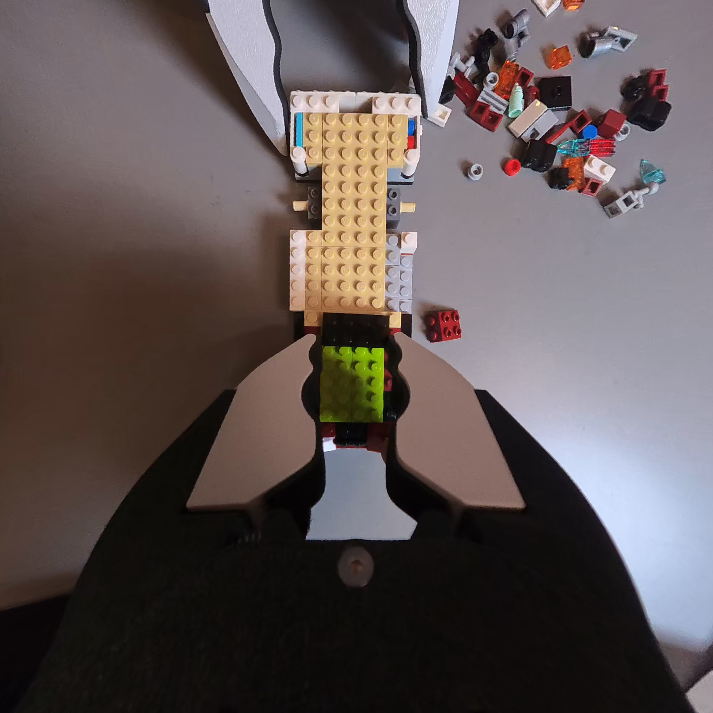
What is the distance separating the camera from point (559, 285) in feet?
0.560

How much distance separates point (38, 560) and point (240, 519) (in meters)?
0.221

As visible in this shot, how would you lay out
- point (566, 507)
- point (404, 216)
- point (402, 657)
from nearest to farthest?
1. point (402, 657)
2. point (566, 507)
3. point (404, 216)

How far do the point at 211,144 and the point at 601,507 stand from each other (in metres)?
0.307

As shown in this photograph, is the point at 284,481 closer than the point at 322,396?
Yes

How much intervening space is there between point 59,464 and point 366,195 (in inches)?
9.08

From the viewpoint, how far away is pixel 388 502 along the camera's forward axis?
17.7cm

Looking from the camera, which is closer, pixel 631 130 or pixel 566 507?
pixel 566 507

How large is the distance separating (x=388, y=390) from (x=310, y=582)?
110 millimetres

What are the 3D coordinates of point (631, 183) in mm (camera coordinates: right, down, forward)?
(154, -97, 167)

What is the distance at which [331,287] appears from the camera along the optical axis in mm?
150

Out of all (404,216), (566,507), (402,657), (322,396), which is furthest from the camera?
(404,216)

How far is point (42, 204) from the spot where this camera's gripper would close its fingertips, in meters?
0.192

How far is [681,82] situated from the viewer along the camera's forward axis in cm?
16.4

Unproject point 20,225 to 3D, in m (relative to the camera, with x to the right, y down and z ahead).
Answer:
(-0.188, -0.074, 0.168)

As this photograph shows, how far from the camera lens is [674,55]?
0.535ft

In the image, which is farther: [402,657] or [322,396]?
[322,396]

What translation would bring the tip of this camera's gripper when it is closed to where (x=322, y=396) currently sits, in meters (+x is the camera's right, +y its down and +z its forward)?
(-0.016, 0.028, 0.004)

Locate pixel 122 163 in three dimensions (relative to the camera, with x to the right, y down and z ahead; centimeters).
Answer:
(-13.0, -10.7, 16.6)

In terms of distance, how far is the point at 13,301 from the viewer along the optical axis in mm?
170

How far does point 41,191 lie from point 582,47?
0.308 m

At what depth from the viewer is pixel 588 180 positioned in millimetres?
163

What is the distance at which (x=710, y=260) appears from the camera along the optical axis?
0.169 m

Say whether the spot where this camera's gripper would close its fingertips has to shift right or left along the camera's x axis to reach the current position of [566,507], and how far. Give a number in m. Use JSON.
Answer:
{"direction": "right", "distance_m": 0.044}

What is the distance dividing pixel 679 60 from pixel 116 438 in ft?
1.246

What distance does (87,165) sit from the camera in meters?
0.166

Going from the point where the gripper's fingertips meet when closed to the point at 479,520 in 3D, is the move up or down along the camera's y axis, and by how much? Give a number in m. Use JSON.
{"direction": "down", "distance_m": 0.041}
